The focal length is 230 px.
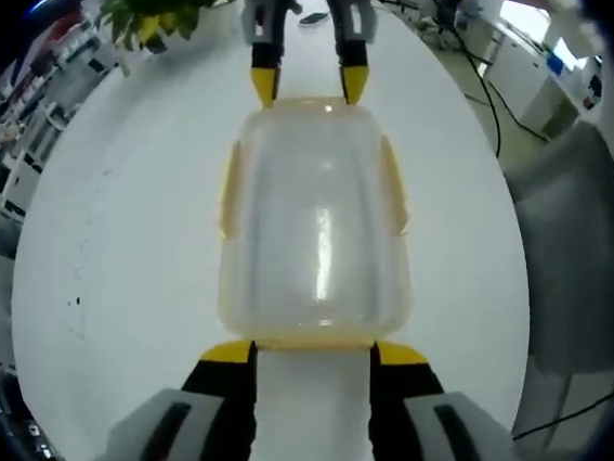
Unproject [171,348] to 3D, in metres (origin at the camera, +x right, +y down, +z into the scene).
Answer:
(-0.133, 0.113, 0.171)

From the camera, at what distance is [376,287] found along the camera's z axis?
0.604 ft

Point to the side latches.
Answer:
(231, 190)

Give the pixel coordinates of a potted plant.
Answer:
(167, 0)

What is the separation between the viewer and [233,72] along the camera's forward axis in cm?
32.2

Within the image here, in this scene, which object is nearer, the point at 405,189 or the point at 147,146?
the point at 405,189

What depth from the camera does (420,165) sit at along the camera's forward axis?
22.8 centimetres

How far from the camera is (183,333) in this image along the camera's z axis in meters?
0.177

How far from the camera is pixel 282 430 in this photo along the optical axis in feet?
0.464

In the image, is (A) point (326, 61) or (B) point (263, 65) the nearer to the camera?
(B) point (263, 65)

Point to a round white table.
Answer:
(113, 250)

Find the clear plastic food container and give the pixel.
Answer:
(316, 222)

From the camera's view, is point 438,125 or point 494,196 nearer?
point 494,196

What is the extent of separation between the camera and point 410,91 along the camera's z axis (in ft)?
0.917

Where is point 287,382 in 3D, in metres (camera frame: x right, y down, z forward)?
(-0.017, 0.126, 0.159)

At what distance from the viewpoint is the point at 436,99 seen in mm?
274

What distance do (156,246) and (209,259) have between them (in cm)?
7.3

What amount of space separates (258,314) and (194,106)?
1.048 feet

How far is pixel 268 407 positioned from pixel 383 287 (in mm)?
147

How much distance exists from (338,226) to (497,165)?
255 millimetres

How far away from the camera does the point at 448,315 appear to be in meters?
0.170
